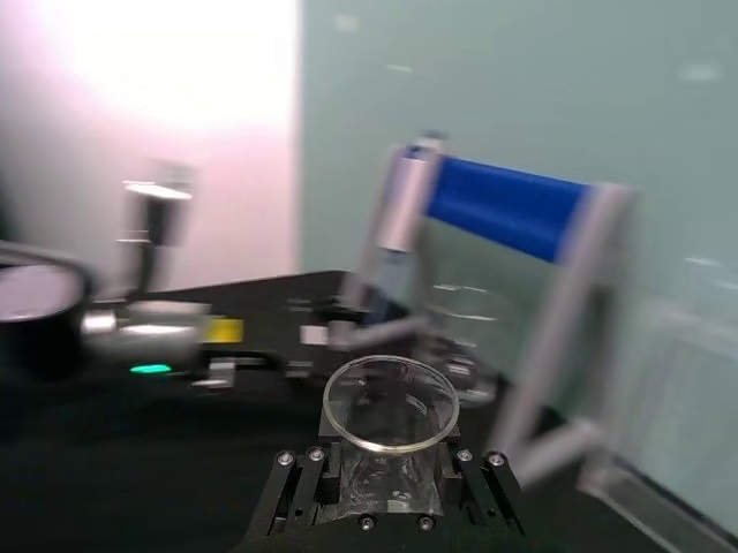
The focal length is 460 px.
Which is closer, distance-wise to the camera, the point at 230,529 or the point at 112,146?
the point at 230,529

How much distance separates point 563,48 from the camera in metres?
0.461

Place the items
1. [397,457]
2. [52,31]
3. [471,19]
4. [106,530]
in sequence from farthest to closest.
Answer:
[52,31] > [471,19] > [106,530] > [397,457]

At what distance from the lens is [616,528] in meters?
0.376

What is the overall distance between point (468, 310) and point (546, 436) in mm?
162

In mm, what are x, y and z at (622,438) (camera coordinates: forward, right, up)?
(448, 254, -161)

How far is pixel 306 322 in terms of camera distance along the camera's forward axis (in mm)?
410

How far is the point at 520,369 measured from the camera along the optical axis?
0.565m

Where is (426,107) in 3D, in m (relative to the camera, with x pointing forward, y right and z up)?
(0.658, 0.087, 0.246)

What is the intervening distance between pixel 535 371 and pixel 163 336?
29.9cm

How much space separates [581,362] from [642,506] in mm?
145

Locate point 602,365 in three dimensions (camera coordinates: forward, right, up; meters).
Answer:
(0.432, 0.226, -0.085)

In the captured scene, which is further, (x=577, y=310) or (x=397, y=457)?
(x=577, y=310)

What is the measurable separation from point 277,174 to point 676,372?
0.898 meters

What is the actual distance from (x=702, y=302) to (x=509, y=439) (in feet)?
0.606

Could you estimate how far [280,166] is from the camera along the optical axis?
3.529 feet

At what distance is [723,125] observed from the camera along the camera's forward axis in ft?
1.155

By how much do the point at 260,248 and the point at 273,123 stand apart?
300 millimetres

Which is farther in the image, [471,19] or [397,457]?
[471,19]

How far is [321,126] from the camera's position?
0.949 m

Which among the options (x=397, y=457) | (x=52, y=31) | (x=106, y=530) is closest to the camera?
(x=397, y=457)

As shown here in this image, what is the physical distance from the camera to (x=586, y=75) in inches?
17.42

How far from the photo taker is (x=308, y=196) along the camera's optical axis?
1.061 metres
